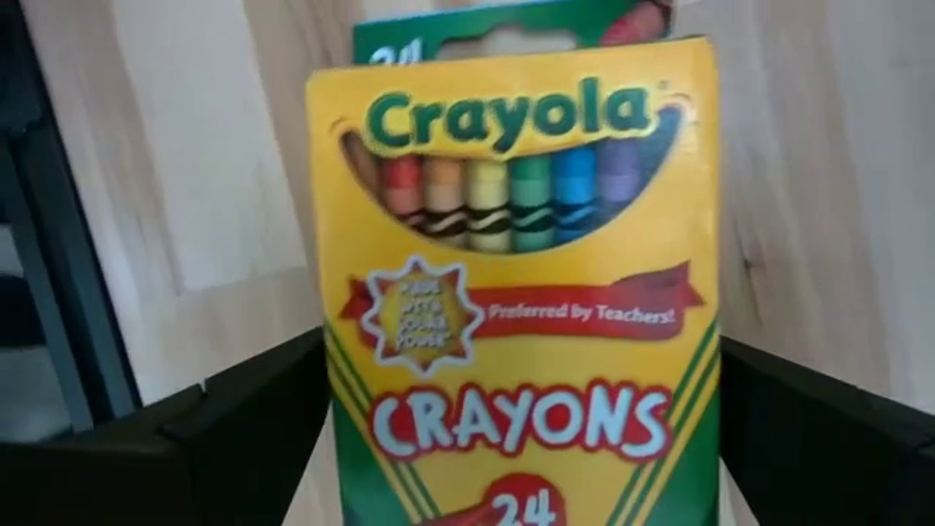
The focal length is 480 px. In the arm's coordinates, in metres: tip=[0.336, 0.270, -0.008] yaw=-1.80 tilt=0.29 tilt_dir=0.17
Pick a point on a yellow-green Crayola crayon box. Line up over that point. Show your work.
Yellow-green Crayola crayon box: at (519, 278)
Going straight down, the gripper lands at: (513, 345)
Offset right in the picture ~ 0.001 m
Offset up in the picture ~ 0.019 m
Picture right, in the arm's axes = (cos(yaw), sin(yaw)) = (cos(-1.80), sin(-1.80)) = (-0.227, -0.974)
Picture up, in the arm's axes = (-sin(yaw), cos(yaw)) = (0.974, -0.227)
Move = offset right * picture right + offset up * picture up = 0.001 * (-0.227, -0.974) + 0.019 * (0.974, -0.227) = (0.018, -0.005) m
New position = tip + move = (0.336, 0.270) + (0.018, -0.005) = (0.354, 0.265) m
Distance to move = sqrt(0.018**2 + (-0.005)**2) = 0.019 m
Already lined up (within 0.02 m)? 0.019 < 0.02, so yes
